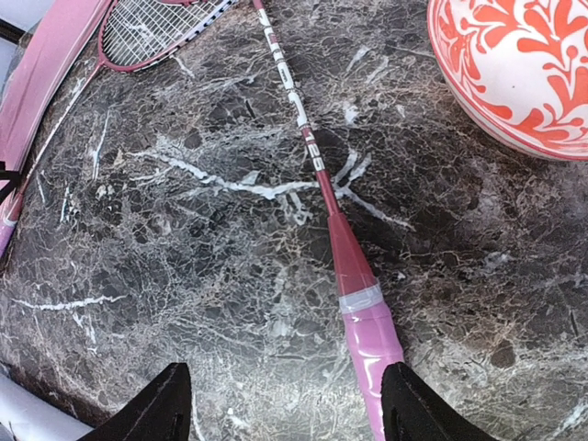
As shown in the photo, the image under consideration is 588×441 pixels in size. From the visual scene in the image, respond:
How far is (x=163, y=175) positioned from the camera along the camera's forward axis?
0.23 meters

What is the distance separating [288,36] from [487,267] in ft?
0.66

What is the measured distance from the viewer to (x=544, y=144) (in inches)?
4.52

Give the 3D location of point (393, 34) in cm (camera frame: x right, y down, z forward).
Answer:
(7.1, -12.3, 17.4)

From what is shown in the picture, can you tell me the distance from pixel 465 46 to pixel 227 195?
0.569 ft

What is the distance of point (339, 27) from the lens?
0.618ft

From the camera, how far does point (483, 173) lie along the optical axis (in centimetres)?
15.1

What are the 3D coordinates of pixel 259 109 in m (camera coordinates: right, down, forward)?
(-0.017, -0.075, 0.203)

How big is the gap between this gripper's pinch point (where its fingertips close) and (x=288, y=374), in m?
0.10

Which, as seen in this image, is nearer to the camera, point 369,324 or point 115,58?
point 369,324

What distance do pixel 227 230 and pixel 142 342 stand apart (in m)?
0.12

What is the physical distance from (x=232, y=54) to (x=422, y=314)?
8.70 inches

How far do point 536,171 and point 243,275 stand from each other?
7.46 inches

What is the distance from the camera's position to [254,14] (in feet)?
0.70

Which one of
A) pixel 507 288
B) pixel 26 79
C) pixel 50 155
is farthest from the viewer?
pixel 26 79

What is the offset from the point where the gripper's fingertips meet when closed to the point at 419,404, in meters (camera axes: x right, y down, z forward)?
(0.034, -0.004, -0.027)

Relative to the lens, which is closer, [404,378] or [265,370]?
[404,378]

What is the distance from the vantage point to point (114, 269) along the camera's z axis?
0.784 feet

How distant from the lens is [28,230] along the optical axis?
31.0 centimetres

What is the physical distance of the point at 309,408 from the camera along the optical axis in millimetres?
172

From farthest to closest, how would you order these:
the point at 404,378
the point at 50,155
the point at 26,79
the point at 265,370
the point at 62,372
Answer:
the point at 26,79 → the point at 50,155 → the point at 62,372 → the point at 265,370 → the point at 404,378

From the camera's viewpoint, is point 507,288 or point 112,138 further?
point 112,138

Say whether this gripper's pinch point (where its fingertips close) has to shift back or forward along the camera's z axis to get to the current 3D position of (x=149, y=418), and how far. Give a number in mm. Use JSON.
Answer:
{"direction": "back", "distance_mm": 30}

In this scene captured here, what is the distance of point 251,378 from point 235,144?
15.5 centimetres

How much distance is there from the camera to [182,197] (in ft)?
0.72

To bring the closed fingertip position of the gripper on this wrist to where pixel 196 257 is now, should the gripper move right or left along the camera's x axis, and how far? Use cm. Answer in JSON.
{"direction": "left", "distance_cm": 6.2}

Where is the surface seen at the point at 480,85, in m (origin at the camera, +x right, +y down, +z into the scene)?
(0.107, -0.074, 0.139)
